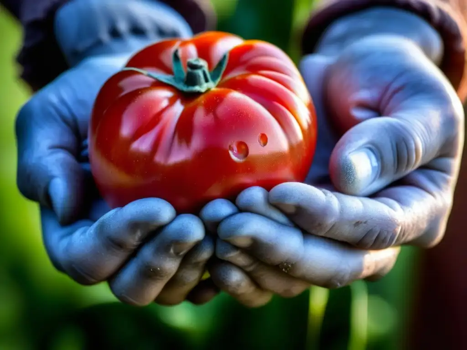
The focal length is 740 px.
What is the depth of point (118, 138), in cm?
32.3
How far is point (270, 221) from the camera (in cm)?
31.0
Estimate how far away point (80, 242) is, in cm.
33.9
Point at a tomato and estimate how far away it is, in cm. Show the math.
Pixel: (200, 123)
Edge pixels: (90, 146), (311, 100)
Apparent span = sqrt((311 - 90)**2 + (146 - 100)**2) = 226 px
True span ~ 9.8 cm
Depth = focal length * true span / apparent span = 740 * 9.8 / 226 = 32.1 cm
